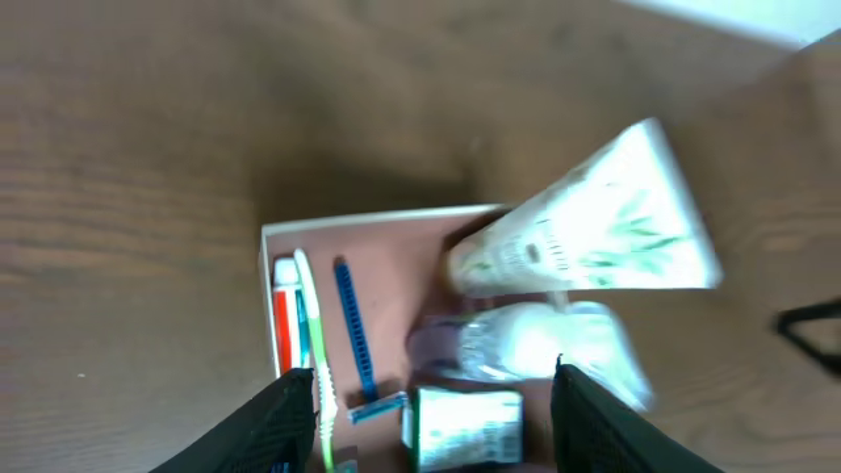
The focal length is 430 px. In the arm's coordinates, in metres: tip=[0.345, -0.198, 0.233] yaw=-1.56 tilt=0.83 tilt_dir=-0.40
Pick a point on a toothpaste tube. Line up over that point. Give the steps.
Toothpaste tube: at (606, 234)
Where the gripper would land: (285, 370)
Gap right in the image ≈ 0.126 m
Gap up in the image ≈ 0.069 m
Image right, in the arm's axes = (cos(yaw), sin(yaw)) = (cos(-1.56), sin(-1.56)) = (0.011, -1.000)
Image up, in the arm's axes = (-sin(yaw), cos(yaw)) = (1.000, 0.011)
Move = gap right × image right + gap up × image up = 0.126 × (0.011, -1.000) + 0.069 × (1.000, 0.011) = (0.070, -0.125) m
Target = tip + move = (0.345, -0.198) + (0.070, -0.125) = (0.415, -0.323) m
Distance to move = √(0.070² + (-0.125)²) = 0.143 m
Lined up already (within 0.02 m)? 0.143 ≥ 0.02, so no
